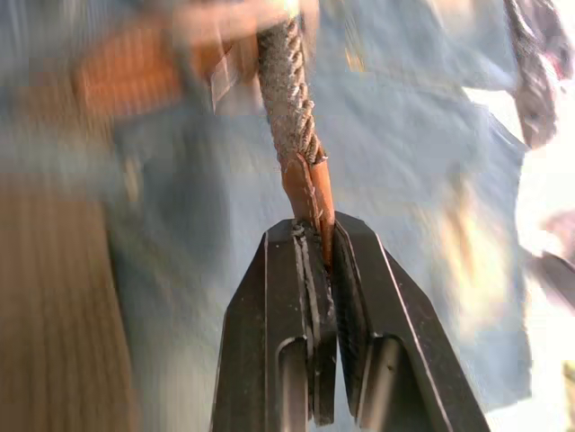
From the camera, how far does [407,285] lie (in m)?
0.067

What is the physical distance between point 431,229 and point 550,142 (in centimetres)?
34.1

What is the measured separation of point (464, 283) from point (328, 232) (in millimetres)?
269

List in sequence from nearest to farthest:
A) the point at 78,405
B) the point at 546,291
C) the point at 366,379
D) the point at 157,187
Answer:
1. the point at 366,379
2. the point at 78,405
3. the point at 157,187
4. the point at 546,291

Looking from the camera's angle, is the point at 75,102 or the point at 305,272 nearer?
the point at 305,272

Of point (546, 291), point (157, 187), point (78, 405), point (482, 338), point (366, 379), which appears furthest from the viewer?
point (546, 291)

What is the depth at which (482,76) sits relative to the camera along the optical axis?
37.8cm

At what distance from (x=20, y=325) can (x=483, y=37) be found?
483 millimetres

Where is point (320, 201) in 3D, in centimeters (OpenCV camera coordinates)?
(0.8, -0.3, 8.6)

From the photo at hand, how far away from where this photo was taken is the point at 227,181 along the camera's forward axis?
0.167m

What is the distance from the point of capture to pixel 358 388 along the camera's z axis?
6.5 cm

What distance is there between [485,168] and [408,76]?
147 millimetres

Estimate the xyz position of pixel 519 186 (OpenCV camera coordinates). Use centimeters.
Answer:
(28.3, -3.3, 42.1)

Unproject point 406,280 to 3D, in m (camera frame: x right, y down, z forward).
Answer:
(0.023, 0.013, 0.068)

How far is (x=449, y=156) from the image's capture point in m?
0.311

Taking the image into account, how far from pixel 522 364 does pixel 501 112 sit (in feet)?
0.917

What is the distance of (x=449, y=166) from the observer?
0.309 meters

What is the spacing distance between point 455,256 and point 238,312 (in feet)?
0.926

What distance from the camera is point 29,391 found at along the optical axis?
102mm

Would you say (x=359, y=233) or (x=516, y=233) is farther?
(x=516, y=233)

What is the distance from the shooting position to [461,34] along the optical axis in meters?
0.358

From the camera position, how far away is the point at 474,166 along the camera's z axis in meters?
0.342

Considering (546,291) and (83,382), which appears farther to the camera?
(546,291)
